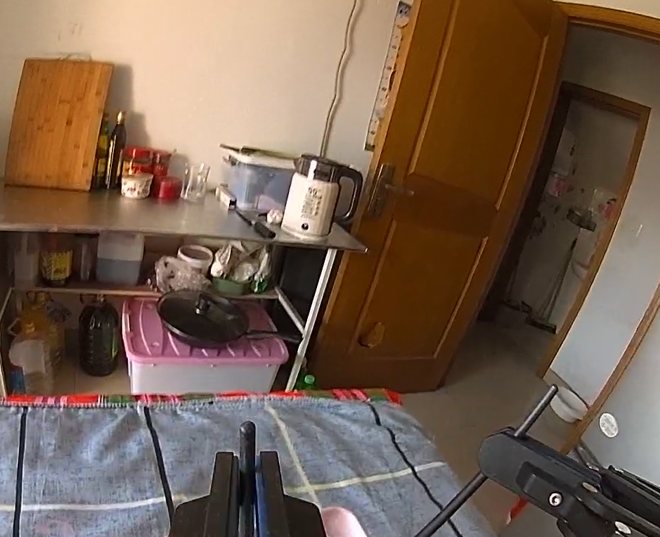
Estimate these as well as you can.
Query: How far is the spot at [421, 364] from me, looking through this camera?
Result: around 1.944 m
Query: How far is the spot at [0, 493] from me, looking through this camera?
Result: around 0.297 m
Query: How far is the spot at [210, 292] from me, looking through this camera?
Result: around 1.455 m
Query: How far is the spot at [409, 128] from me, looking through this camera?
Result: around 1.385 m
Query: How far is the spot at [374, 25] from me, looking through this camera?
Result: around 1.544 m
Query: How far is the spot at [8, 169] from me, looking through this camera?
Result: around 1.102 m
